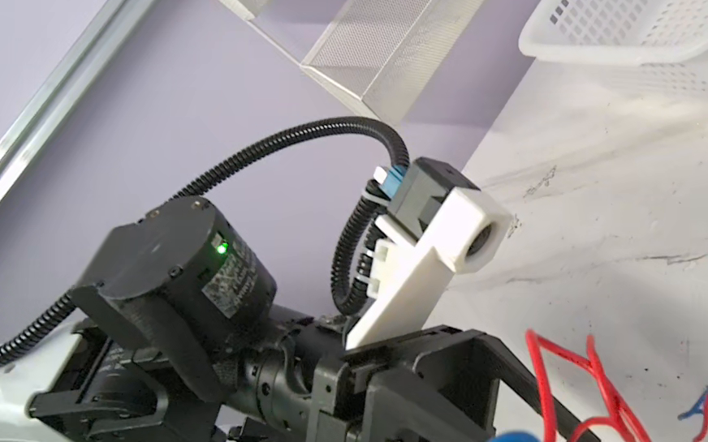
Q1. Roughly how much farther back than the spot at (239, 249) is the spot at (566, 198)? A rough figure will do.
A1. How much farther the spot at (566, 198) is than the spot at (239, 249) from the camera: 24 cm.

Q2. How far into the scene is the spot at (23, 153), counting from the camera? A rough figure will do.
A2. The estimated depth of the spot at (23, 153) from the camera is 64 cm.

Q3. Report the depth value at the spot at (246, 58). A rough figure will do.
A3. The range from the camera to the spot at (246, 58) is 68 cm.

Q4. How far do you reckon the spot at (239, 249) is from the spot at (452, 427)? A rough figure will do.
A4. A string stretched from the spot at (239, 249) to the spot at (452, 427) would measure 13 cm.

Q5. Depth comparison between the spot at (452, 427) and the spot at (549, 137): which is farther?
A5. Out of the spot at (452, 427) and the spot at (549, 137), the one further from the camera is the spot at (549, 137).

